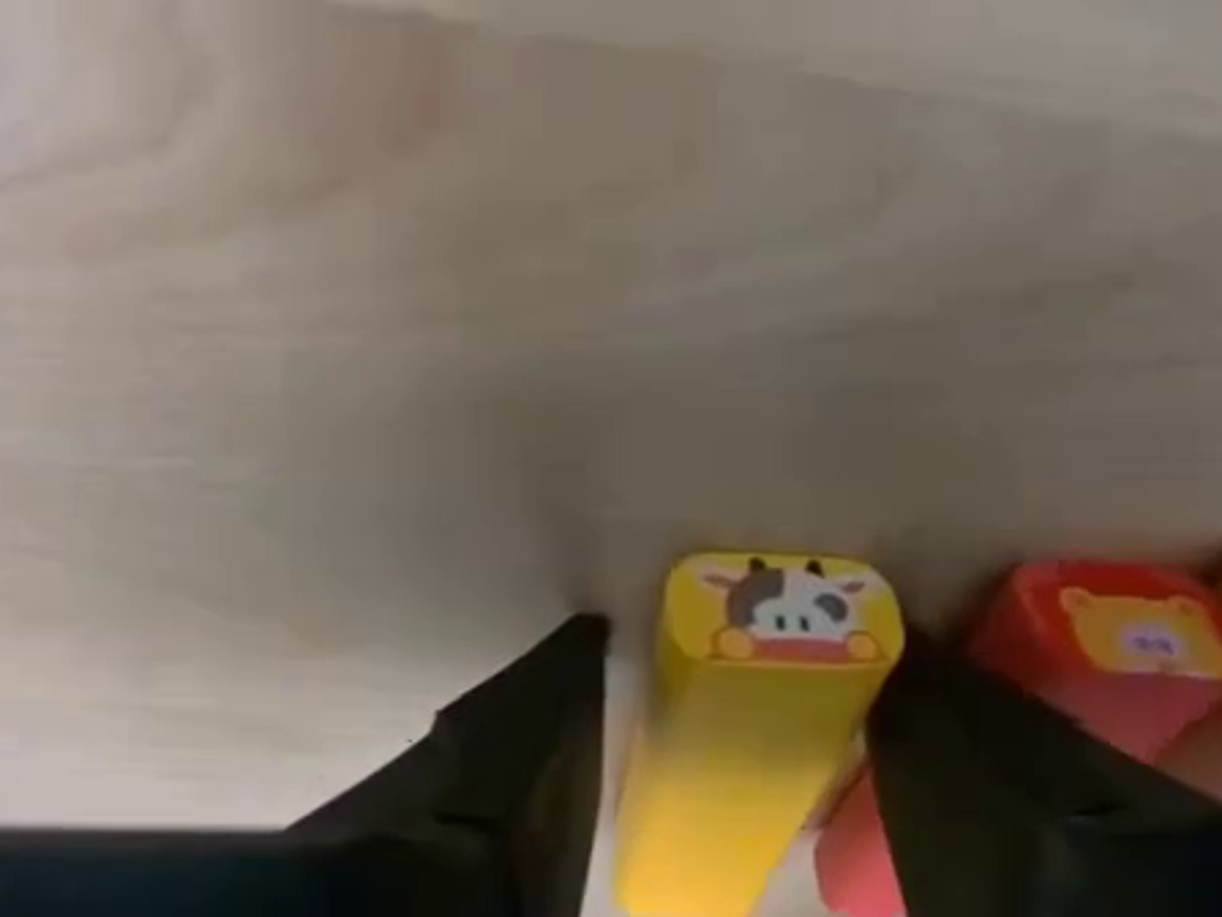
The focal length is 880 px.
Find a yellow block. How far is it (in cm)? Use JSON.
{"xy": [778, 653], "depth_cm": 8.3}
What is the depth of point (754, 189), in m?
0.062
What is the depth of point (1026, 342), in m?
0.071
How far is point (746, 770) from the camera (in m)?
0.097
